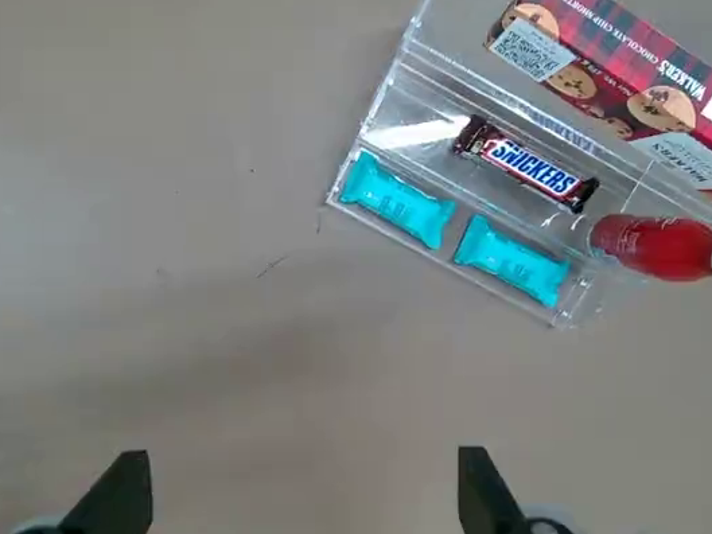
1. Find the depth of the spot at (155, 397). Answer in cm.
Roughly 62.2 centimeters
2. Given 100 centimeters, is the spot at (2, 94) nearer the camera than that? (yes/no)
Yes
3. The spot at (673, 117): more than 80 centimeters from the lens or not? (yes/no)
No
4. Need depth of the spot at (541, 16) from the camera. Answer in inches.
Roughly 13.6 inches
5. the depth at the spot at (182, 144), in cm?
Roughly 57.9 centimeters
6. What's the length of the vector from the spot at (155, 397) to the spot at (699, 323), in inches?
Roughly 25.6 inches
